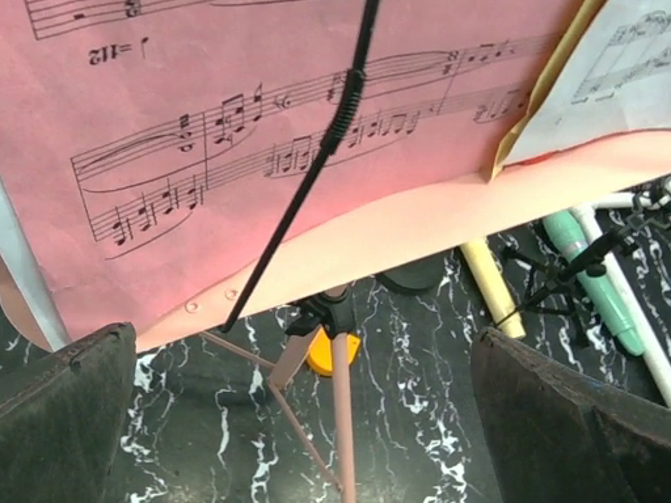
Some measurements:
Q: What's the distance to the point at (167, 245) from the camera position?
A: Approximately 6.3 inches.
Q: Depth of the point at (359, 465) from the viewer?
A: It's 24.1 inches away.
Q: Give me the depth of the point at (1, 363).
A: The depth is 22.0 inches.
